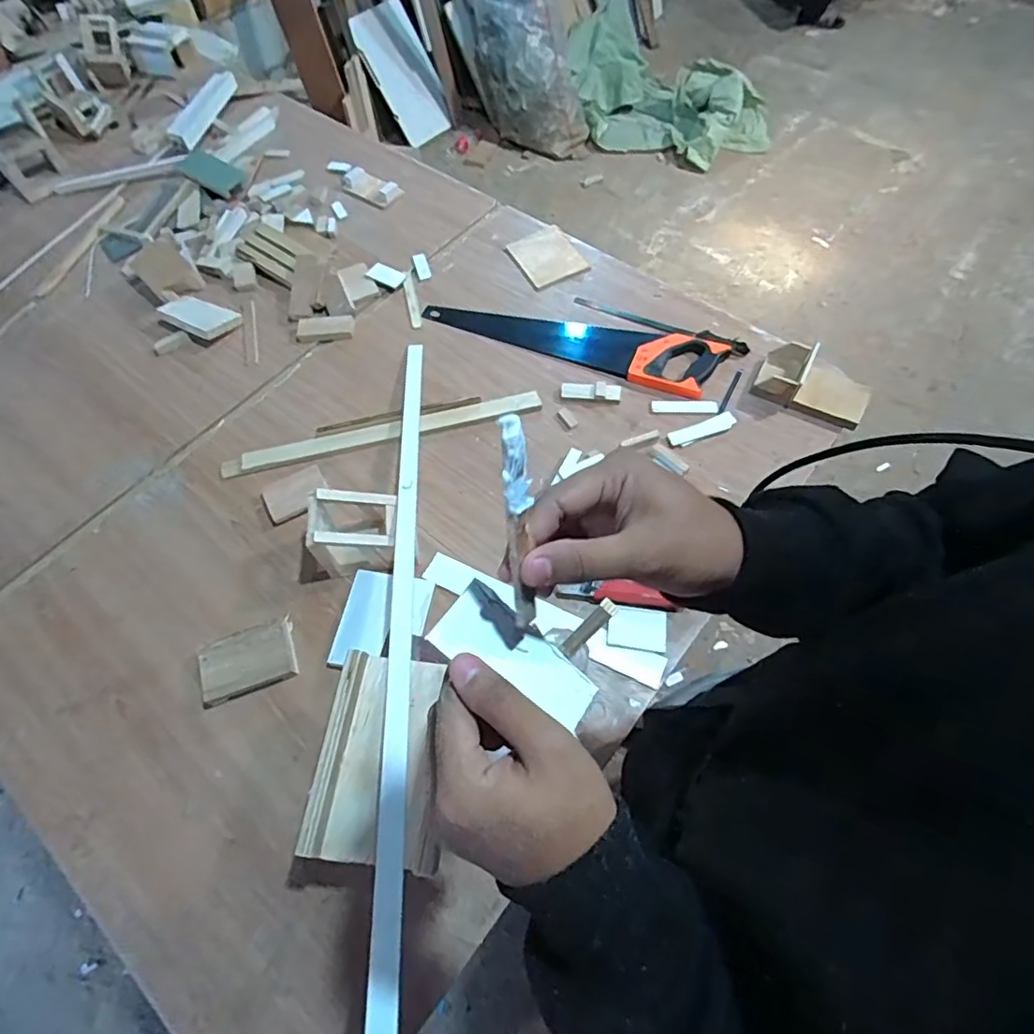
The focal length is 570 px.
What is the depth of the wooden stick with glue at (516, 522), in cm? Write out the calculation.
Edges: (513, 414), (528, 628)
Real size ≈ 9.9 cm
Apparent size = √((528 - 513)² + (628 - 414)²) = 215 px
Depth = focal length × real size / apparent size = 570 × 9.9 / 215 = 26.2 cm
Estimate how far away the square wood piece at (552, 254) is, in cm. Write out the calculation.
Edges: (504, 248), (589, 268)
Real size ≈ 16.4 cm
Apparent size = √((589 - 504)² + (268 - 248)²) = 87 px
Depth = focal length × real size / apparent size = 570 × 16.4 / 87 = 107.4 cm
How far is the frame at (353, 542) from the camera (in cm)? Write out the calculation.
Edges: (305, 533), (394, 532)
Real size ≈ 12.0 cm
Apparent size = √((394 - 305)² + (533 - 532)²) = 89 px
Depth = focal length × real size / apparent size = 570 × 12.0 / 89 = 76.9 cm
